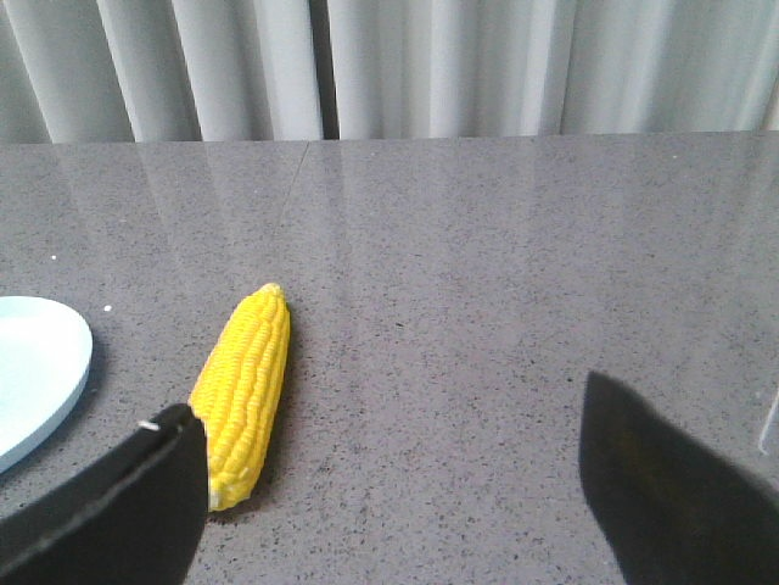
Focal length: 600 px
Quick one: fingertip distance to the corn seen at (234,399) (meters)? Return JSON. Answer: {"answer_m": 0.232}
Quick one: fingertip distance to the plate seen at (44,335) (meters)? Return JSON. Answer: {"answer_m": 0.410}
